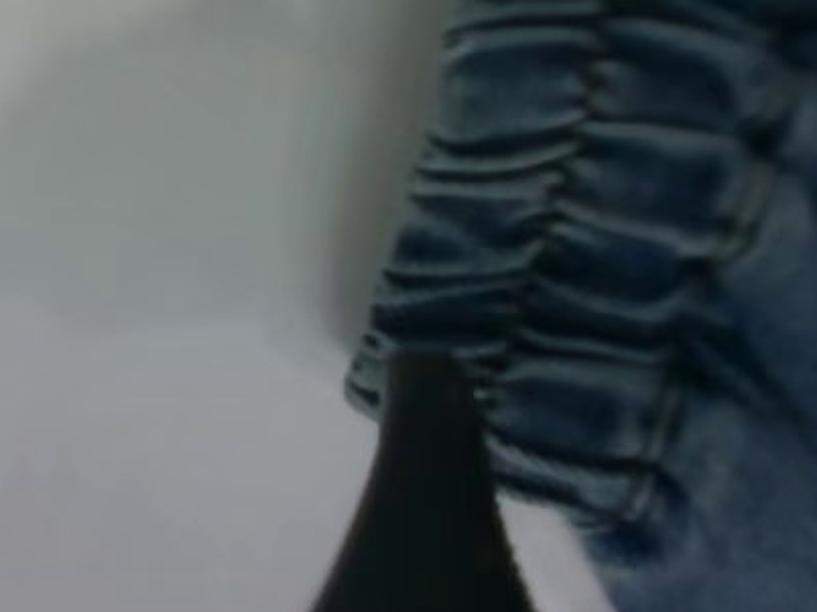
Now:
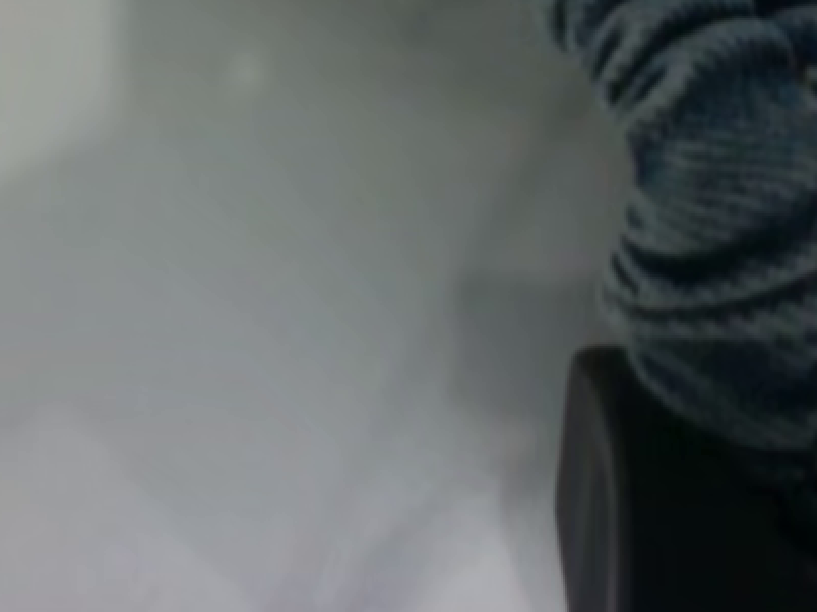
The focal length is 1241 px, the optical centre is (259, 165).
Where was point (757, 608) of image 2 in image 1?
on the gripper
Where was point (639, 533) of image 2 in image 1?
on the gripper
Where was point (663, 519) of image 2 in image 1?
on the gripper
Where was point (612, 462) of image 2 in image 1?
on the gripper
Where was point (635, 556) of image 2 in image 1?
on the gripper
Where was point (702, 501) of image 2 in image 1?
on the gripper
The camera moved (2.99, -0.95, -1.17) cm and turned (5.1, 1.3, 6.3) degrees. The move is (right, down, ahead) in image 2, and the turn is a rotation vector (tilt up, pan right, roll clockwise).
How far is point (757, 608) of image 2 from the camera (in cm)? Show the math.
Same point in image 1: it moves with the camera, so can't triangulate
Depth: about 8.3 cm
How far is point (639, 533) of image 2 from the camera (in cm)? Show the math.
Same point in image 1: it moves with the camera, so can't triangulate
Depth: about 9.2 cm
